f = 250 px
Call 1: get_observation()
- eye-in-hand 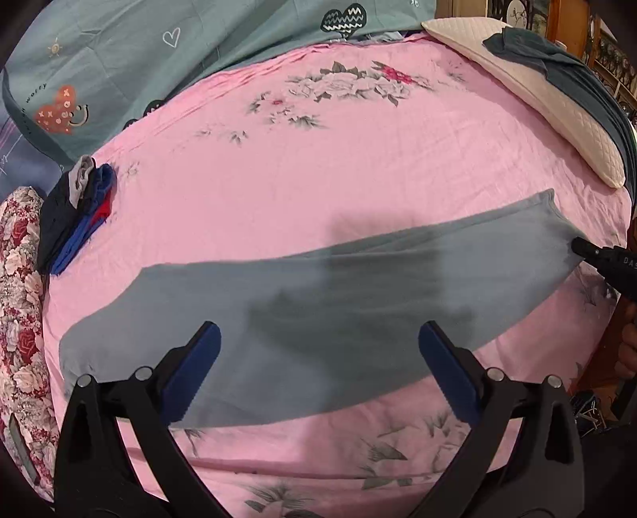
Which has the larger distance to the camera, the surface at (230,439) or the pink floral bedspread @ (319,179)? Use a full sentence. Of the surface at (230,439) and the pink floral bedspread @ (319,179), the more remote from the camera is the pink floral bedspread @ (319,179).
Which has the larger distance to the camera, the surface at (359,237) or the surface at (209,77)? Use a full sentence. Of the surface at (359,237) and the surface at (209,77), the one farther from the camera is the surface at (209,77).
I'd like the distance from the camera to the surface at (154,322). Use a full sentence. From where the picture was taken, the surface at (154,322) is about 0.220 m away.
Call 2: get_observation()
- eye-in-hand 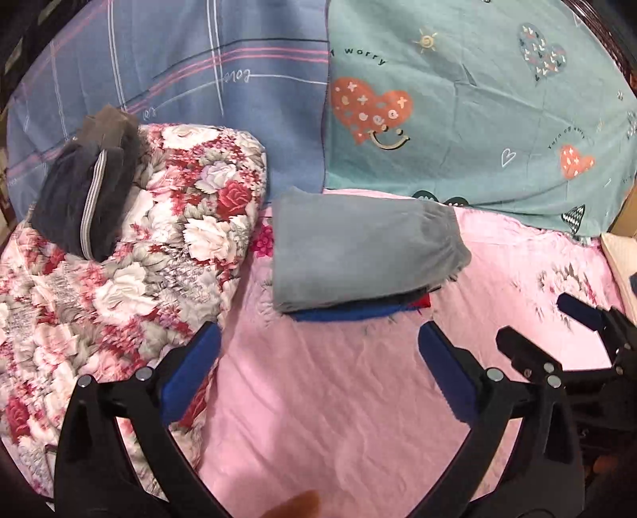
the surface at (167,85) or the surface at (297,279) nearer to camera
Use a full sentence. Depth-wise, of the surface at (167,85) and the surface at (297,279), the nearer is the surface at (297,279).
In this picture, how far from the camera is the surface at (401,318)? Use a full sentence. The surface at (401,318) appears at a camera distance of 0.363 m.
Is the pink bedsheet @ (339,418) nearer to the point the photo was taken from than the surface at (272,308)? Yep
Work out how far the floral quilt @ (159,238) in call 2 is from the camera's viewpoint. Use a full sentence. The distance from the camera to the floral quilt @ (159,238) in call 2 is 0.288 m.
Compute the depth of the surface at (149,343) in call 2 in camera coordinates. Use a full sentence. From where the picture was taken, the surface at (149,343) in call 2 is about 0.218 m away.
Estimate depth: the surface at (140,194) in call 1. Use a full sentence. Seen from the camera, the surface at (140,194) in call 1 lies at a depth of 0.323 m.
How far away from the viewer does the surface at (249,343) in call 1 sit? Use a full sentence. Seen from the camera, the surface at (249,343) in call 1 lies at a depth of 0.199 m.
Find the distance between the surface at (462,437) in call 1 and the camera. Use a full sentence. The surface at (462,437) in call 1 appears at a camera distance of 0.126 m.
